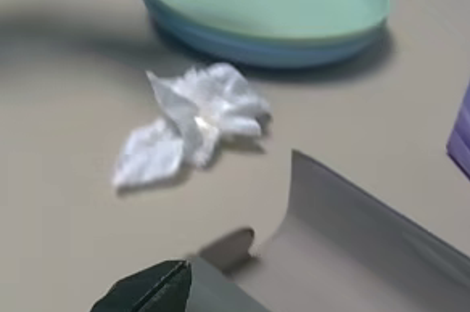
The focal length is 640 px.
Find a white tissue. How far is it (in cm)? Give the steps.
Pixel: (211, 106)
Edges: (130, 134), (265, 100)
Span in the image = sqrt((265 - 130)^2 + (134 - 100)^2) = 139 px
Real span: about 7.9 cm
Depth = focal length * real span / span in the image = 640 * 7.9 / 139 = 36.4 cm
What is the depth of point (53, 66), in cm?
39.9
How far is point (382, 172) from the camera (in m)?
0.376
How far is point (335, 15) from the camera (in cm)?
50.6
